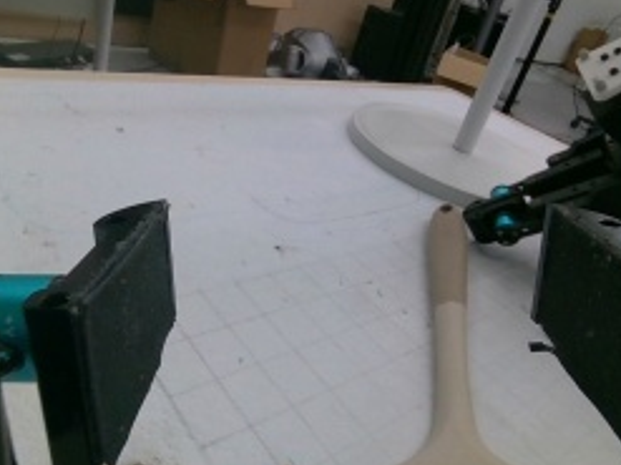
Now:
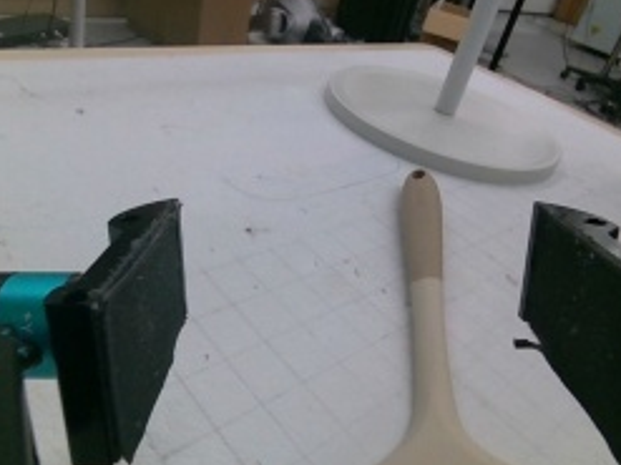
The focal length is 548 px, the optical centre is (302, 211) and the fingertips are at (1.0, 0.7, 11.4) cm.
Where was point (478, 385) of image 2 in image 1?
[496, 403]
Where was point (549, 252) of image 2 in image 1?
[563, 254]
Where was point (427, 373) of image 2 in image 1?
[447, 387]
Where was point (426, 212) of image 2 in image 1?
[451, 243]
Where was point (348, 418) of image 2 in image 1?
[372, 424]
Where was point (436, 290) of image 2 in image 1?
[459, 314]
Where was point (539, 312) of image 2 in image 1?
[553, 315]
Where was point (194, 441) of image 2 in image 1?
[230, 435]
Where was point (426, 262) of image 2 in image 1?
[449, 289]
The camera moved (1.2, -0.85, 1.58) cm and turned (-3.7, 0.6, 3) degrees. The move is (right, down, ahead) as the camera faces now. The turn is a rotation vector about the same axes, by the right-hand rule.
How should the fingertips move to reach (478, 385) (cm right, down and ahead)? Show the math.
Match in image 1: (496, 403)
Lens distortion: small
With the camera's turn undone = (496, 403) rotated by (3.7, -0.6, -3) degrees = (494, 354)
Disparity in y = 354 − 385 = -31 px
Pixels from centre = 354 − 211 = 143 px
Depth = (focal length × move down − pixels from centre × move ahead) ÷ disparity = (548 × (-0.85) − 143 × 1.58) ÷ (-31) = (-465.8 − 225.94) ÷ (-31) = -691.74 ÷ (-31) = 22.3 cm
Right of the camera = (x − centre x) × depth ÷ focal length = (478 − 302) × 22.3 ÷ 548 = 7.2 cm
Down from the camera = (y − centre y) × depth ÷ focal length = (385 − 211) × 22.3 ÷ 548 = 7.1 cm
From the fingertips = (right, down, depth) − fingertips = (7.2, 7.1, 22.3) − (1.0, 0.7, 11.4) = (6.2, 6.4, 10.9) cm
Would closing now pinch that exact spot? no
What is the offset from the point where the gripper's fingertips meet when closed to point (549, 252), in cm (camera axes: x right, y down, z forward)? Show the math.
Match in image 1: (563, 254)
Lens distortion: small
With the camera's turn undone = (563, 254) rotated by (3.7, -0.6, -3) degrees = (556, 205)
Disparity in y = 205 − 252 = -47 px
Pixels from centre = 205 − 211 = -6 px
Depth = (focal length × move down − pixels from centre × move ahead) ÷ disparity = (548 × (-0.85) − (-6) × 1.58) ÷ (-47) = (-465.8 − (-9.48)) ÷ (-47) = -456.32 ÷ (-47) = 9.7 cm
Right of the camera = (x − centre x) × depth ÷ focal length = (549 − 302) × 9.7 ÷ 548 = 4.4 cm
Down from the camera = (y − centre y) × depth ÷ focal length = (252 − 211) × 9.7 ÷ 548 = 0.7 cm
From the fingertips = (right, down, depth) − fingertips = (4.4, 0.7, 9.7) − (1.0, 0.7, 11.4) = (3.4, 0.0, -1.7) cm
Would closing now pinch that exact spot? maybe
